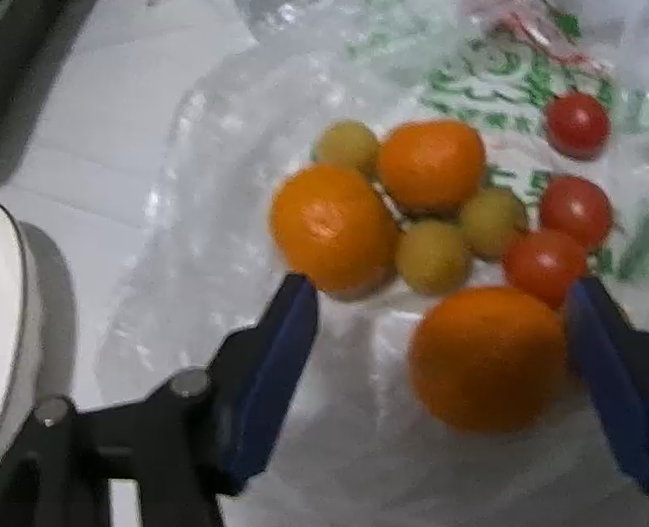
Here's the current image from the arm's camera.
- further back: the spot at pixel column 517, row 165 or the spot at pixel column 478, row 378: spot at pixel column 517, row 165
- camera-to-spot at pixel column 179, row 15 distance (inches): 13.4
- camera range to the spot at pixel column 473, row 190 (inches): 6.6
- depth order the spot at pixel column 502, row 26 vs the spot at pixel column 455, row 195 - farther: spot at pixel column 502, row 26
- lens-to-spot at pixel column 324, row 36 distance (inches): 8.5
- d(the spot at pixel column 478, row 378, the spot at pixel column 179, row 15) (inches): 13.5
